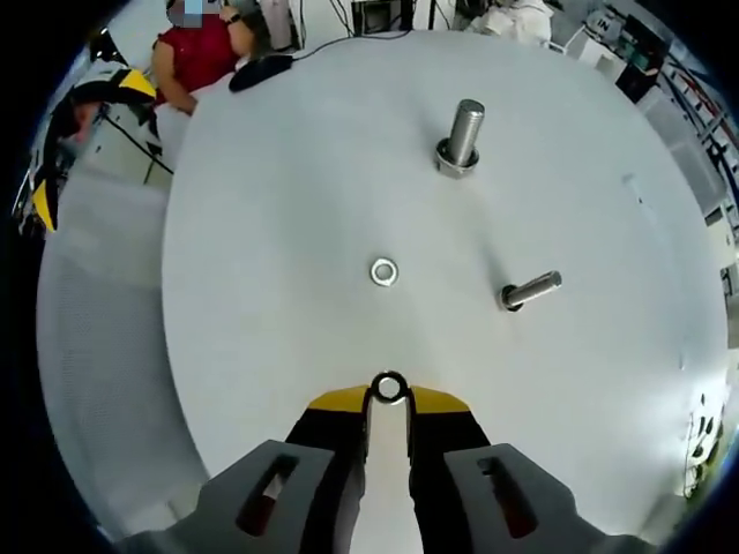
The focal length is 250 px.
**Question:** I need to know which of point (381,358) and point (434,103) is farther from the camera.
**Answer:** point (434,103)

**Question:** How much farther from the camera is point (365,134) than point (491,300) in cm?
**Answer:** ~4.2 cm

**Question:** please estimate depth for point (223,298)
Give it in cm.
**Answer:** ~17.4 cm

**Question:** Estimate how far from the lens point (249,322) is. Give it in cm.
**Answer:** ~16.8 cm

**Question:** depth from camera for point (543,222)
Give it in cm.
**Answer:** ~17.4 cm

**Question:** Checking: how far is point (434,103) from point (543,222) in cm?
**Answer:** ~17.2 cm

